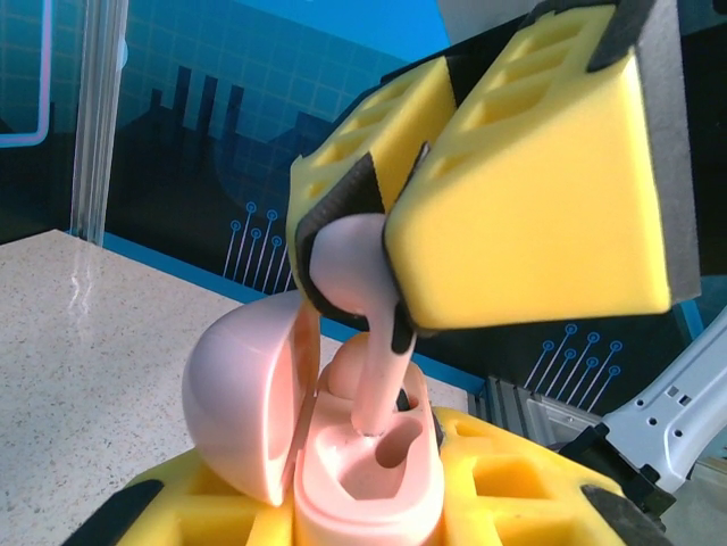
The pale pink charging case at (x=361, y=472) and the earbud at (x=354, y=267) are 1.2 inches apart.
Point (x=109, y=362) and point (x=115, y=419) are 3.4 inches apart.
Point (x=406, y=421) and point (x=298, y=328) are 0.9 inches apart.
Point (x=678, y=341) and point (x=374, y=19) are 25.1 inches apart.
Comparing point (x=374, y=19) with the earbud at (x=354, y=267), the nearer to the camera is the earbud at (x=354, y=267).
Measured from the camera, the farther of the pale pink charging case at (x=361, y=472) and point (x=109, y=362) is point (x=109, y=362).
From the camera, point (x=678, y=341) is more distant than point (x=115, y=419) by 8.9 inches.
The range from the camera to point (x=523, y=101) is 2.5 inches.
